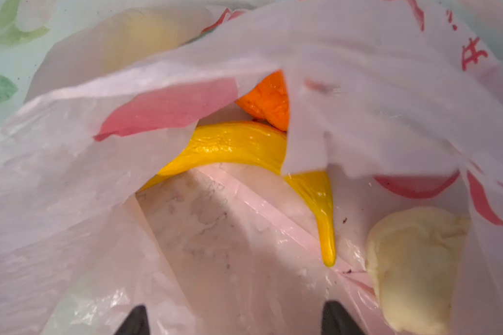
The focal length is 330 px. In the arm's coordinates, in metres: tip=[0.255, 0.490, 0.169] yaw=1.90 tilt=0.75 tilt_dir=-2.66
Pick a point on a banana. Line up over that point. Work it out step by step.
Banana: at (238, 146)
Spot straight below the gripper: (258, 265)
Error right in the picture ≈ -0.010 m
Error up in the picture ≈ 0.075 m
Picture right, in the arm's axes = (cos(yaw), sin(yaw)) = (cos(1.90), sin(1.90)) = (-0.323, 0.946)
Picture up, in the arm's axes = (-sin(yaw), cos(yaw)) = (-0.946, -0.323)
Move = error right × picture right + error up × picture up = -0.010 × (-0.323, 0.946) + 0.075 × (-0.946, -0.323) = (-0.068, -0.034) m
Target = tip + move = (0.255, 0.490) + (-0.068, -0.034) = (0.187, 0.456) m
Length of the move = √((-0.068)² + (-0.034)²) = 0.076 m
Lined up already (within 0.02 m)? 0.076 ≥ 0.02, so no
